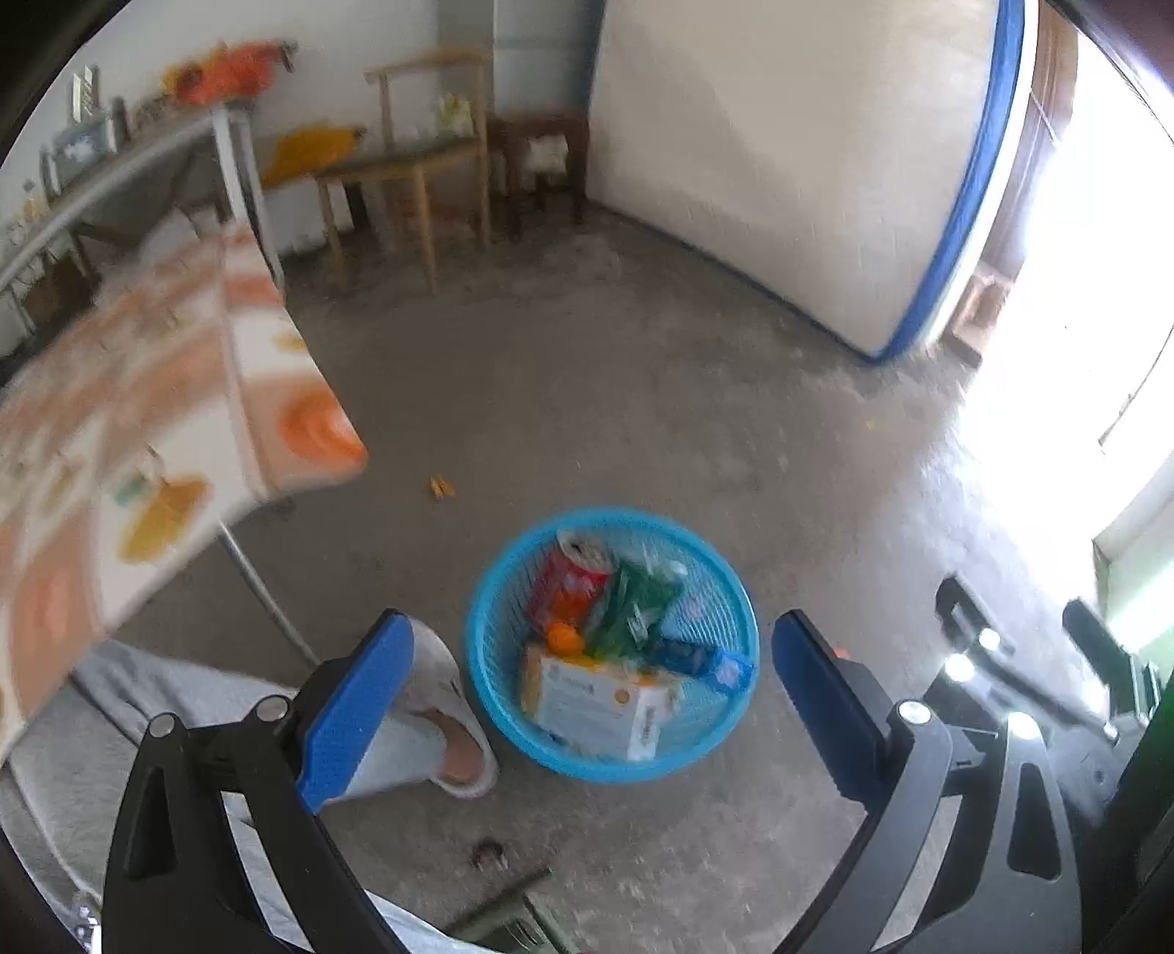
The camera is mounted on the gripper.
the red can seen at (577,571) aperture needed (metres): 0.054
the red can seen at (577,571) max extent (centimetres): 8.6
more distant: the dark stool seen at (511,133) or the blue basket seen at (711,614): dark stool
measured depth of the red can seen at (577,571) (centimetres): 38.8
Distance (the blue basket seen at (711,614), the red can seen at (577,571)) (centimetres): 13.7
